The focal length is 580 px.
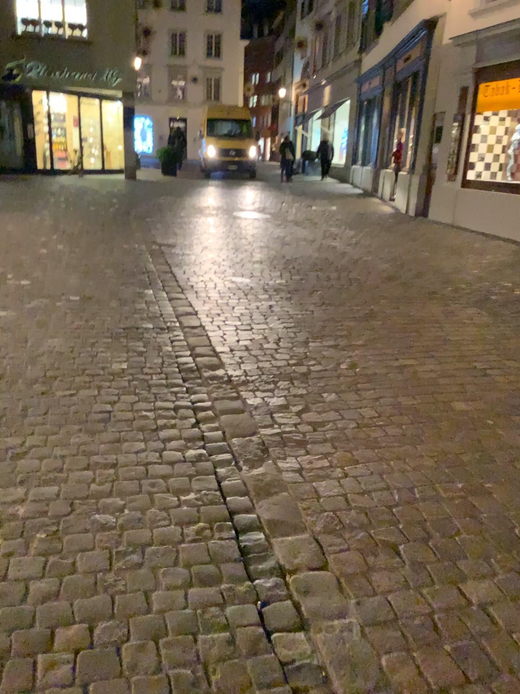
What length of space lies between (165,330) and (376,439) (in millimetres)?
1814

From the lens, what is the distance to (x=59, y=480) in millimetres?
2174

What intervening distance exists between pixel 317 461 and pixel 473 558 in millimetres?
745

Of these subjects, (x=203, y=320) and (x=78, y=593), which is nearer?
(x=78, y=593)

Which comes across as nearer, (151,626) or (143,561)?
(151,626)

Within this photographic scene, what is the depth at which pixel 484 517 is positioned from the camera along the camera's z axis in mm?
2121

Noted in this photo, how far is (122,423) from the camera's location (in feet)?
8.68

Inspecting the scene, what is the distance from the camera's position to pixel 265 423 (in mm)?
2768

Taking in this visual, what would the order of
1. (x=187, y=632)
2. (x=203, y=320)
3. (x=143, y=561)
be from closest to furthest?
(x=187, y=632)
(x=143, y=561)
(x=203, y=320)

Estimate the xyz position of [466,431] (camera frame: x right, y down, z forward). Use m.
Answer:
(0.99, 0.44, 2.77)

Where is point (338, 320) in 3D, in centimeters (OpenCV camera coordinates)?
(60, -15, 438)

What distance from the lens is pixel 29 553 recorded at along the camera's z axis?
5.86ft

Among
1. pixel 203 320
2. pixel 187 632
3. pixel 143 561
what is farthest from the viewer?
pixel 203 320

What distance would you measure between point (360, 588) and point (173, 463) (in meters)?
0.93

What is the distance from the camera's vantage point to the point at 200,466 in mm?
2361

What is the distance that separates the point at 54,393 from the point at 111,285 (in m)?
2.15

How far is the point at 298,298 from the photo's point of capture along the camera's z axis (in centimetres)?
488

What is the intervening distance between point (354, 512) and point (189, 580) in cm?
68

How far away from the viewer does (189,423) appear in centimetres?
271

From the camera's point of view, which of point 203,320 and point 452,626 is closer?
point 452,626

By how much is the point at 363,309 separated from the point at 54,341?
240cm

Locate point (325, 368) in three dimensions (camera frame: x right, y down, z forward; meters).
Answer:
(0.40, 0.18, 3.45)

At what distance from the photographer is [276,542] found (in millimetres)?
1942
